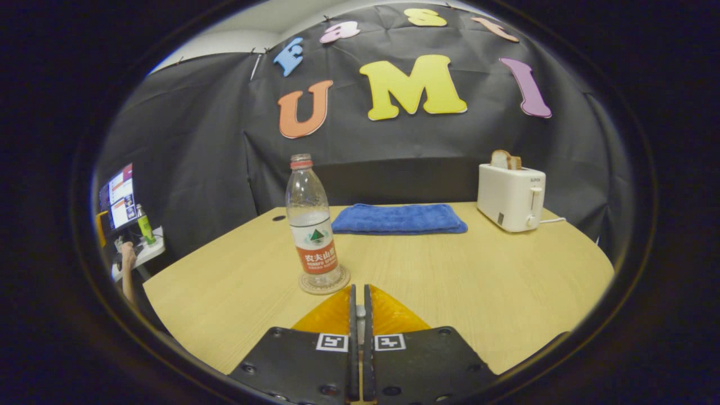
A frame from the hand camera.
Checking: how far is the white toaster seen at [511, 197] from my camera right now, in mm? 313
How far away from the viewer does the blue towel seen at [399, 218] sit, in mm? 490
The round coaster seen at [323, 290] is how far from the camera, in mm? 256
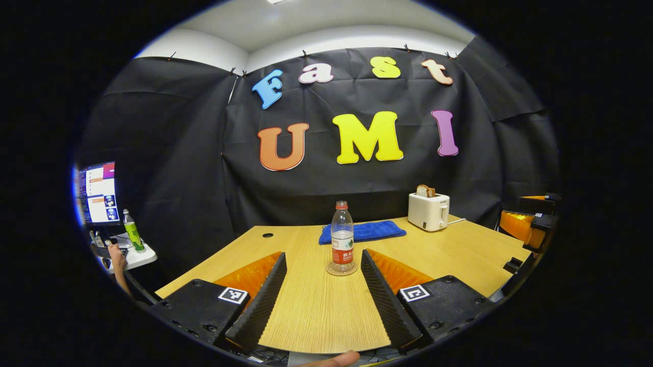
Checking: how far is the surface at [344, 284] from my camera right now, in mm? 318
How far away from the viewer does the surface at [227, 181] sit, in mm? 833
The surface at [355, 114] is how far from the camera, in mm? 758
